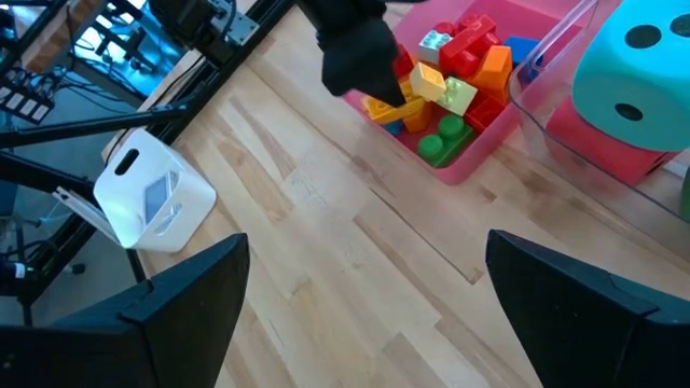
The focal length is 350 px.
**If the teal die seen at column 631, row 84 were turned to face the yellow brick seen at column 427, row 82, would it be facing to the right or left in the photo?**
Left.

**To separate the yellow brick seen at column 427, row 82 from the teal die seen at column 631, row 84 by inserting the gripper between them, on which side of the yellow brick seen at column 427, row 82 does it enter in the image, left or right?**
Right.

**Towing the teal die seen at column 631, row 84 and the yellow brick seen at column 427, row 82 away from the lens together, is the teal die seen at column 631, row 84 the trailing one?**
Yes.

